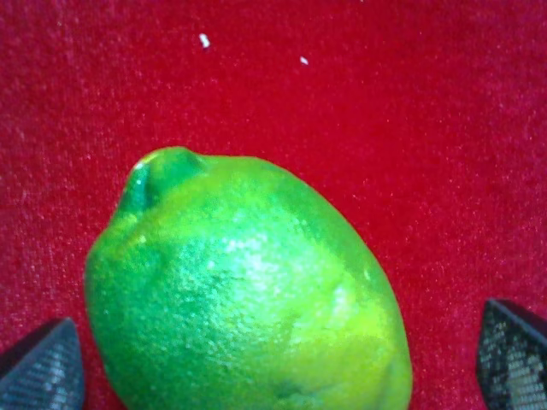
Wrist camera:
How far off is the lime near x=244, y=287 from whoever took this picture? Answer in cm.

about 9.1 cm

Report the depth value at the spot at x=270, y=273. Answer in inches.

about 3.6 in

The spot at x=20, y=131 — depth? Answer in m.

about 0.131 m

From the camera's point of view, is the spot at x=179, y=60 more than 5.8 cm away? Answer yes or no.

yes

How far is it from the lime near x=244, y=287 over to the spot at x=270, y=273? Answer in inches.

about 0.2 in

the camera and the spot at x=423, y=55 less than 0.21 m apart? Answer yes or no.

yes

